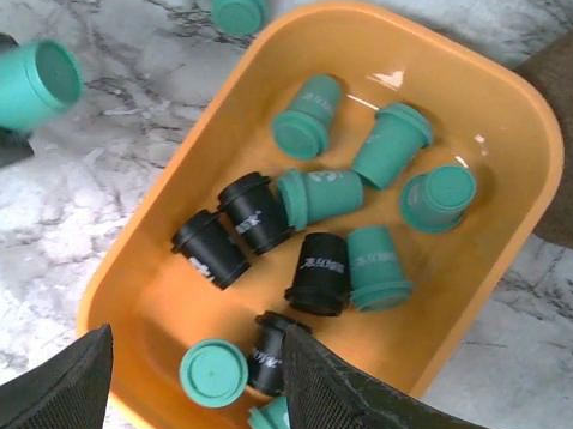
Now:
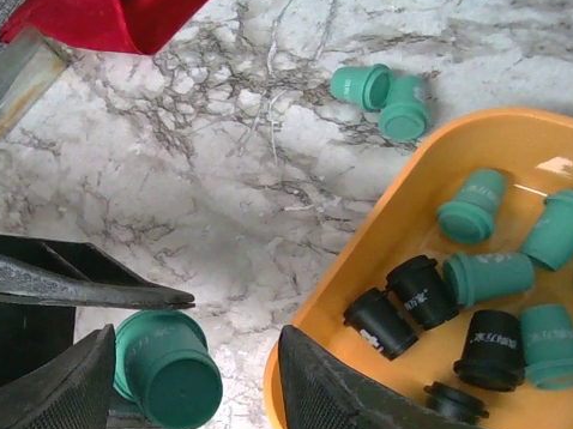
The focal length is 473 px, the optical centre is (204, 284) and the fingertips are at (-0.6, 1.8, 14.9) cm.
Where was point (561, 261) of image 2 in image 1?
[387, 180]
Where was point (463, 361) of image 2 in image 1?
[294, 288]
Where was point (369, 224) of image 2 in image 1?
[197, 133]
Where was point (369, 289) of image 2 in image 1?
[200, 210]
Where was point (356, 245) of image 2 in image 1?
[182, 158]
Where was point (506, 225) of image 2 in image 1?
[338, 140]
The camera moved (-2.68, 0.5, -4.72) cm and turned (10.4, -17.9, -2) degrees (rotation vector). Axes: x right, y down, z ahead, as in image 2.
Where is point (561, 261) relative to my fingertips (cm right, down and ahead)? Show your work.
Match in image 1: (387, 180)
Lens distortion: small, but the point shifts too little to triangulate reliably
Depth by eye ≈ 27.4 cm
Right of the camera ≈ 21.0 cm
Down from the camera ≈ -1.3 cm
Offset = (right, down, depth) − fingertips = (21.0, -1.3, 27.4) − (-0.6, 1.8, 14.9) = (21.6, -3.1, 12.5) cm
Between the fingers? no
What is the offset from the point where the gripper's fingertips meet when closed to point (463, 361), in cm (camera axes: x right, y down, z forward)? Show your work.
Match in image 1: (294, 288)
Lens distortion: small
Corrected for the turn = (294, 288) rotated by (-10.4, 17.9, 2) degrees = (465, 388)
Shift in y = 388 − 361 = 27 px
Pixels from centre = 388 − 284 = 104 px
Depth = (focal length × move down − pixels from centre × move ahead) / shift = (473 × 0.5 − 104 × (-4.72)) / 27 = (236.5 − (-490.88)) / 27 = 727.38 / 27 = 26.9 cm
Right of the camera ≈ 14.9 cm
Down from the camera ≈ 4.4 cm
Offset = (right, down, depth) − fingertips = (14.9, 4.4, 26.9) − (-0.6, 1.8, 14.9) = (15.5, 2.6, 12.0) cm
Between the fingers? no
